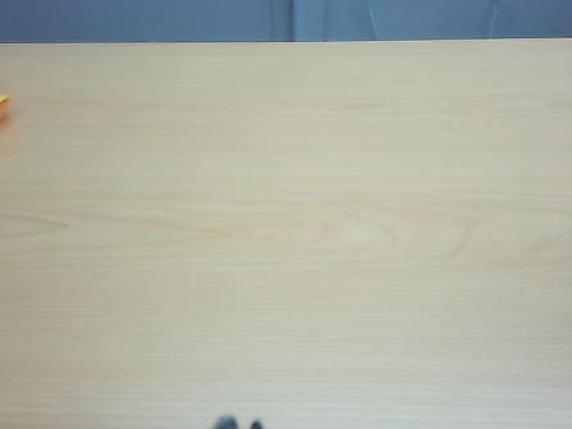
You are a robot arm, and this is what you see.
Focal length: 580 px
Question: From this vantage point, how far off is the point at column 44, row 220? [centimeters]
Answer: 38.5 cm

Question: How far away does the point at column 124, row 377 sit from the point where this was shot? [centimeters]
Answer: 27.5 cm

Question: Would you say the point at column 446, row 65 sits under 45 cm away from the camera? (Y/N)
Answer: N

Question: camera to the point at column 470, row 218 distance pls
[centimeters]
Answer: 37.2 cm

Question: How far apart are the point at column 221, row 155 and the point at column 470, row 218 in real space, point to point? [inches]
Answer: 7.6 in

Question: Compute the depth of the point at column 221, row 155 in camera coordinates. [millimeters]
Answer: 453 mm

